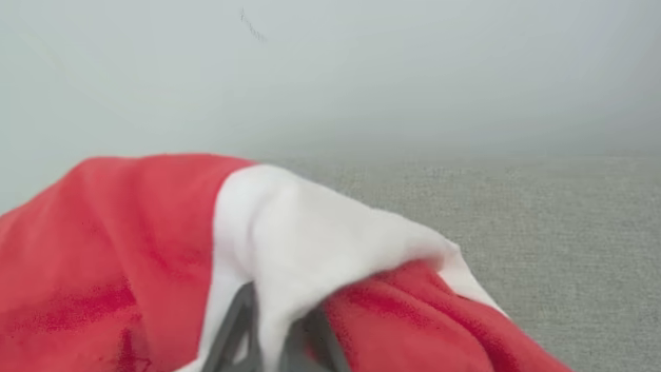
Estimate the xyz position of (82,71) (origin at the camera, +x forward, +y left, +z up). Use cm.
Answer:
(46.9, 23.2, 10.8)

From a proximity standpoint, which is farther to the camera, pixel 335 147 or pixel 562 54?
pixel 335 147

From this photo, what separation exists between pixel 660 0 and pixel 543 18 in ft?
0.233

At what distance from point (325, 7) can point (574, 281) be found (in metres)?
0.265

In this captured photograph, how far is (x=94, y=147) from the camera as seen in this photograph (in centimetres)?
53.5

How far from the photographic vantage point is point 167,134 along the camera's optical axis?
0.511 meters

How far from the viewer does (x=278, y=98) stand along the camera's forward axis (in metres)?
0.466

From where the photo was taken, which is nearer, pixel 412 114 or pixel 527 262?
pixel 527 262

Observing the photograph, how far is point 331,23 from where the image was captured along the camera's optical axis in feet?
1.348

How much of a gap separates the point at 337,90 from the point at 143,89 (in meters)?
0.181

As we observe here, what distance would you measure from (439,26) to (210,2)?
0.573 feet

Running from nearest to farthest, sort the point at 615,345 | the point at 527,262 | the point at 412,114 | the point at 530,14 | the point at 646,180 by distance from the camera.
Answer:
the point at 615,345, the point at 527,262, the point at 646,180, the point at 530,14, the point at 412,114

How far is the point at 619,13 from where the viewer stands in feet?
1.256

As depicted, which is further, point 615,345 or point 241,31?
point 241,31

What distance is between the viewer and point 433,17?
1.311 ft

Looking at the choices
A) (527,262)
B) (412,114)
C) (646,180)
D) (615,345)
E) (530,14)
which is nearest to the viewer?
(615,345)

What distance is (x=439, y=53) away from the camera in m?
0.419

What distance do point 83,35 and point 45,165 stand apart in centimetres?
20.4

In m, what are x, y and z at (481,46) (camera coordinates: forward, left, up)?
(0.411, -0.109, 0.102)

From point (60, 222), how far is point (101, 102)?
0.415 m

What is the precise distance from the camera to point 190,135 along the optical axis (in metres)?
0.510

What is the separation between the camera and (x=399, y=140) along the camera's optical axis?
48.1 cm

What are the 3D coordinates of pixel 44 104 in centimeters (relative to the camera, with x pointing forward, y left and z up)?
(50.2, 29.1, 8.4)
